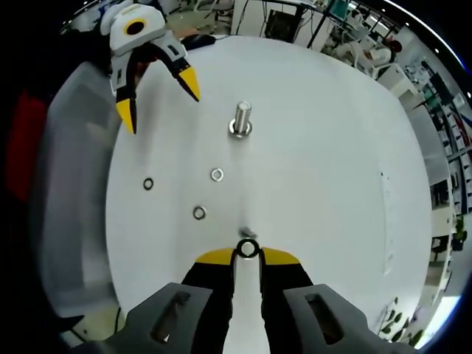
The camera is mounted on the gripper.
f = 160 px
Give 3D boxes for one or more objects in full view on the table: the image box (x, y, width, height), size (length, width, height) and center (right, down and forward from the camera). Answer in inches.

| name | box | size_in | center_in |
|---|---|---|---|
| silver metal bolt | [229, 101, 23, 37] | [1.4, 1.1, 2.7] | [0.3, -3.1, 8.6] |

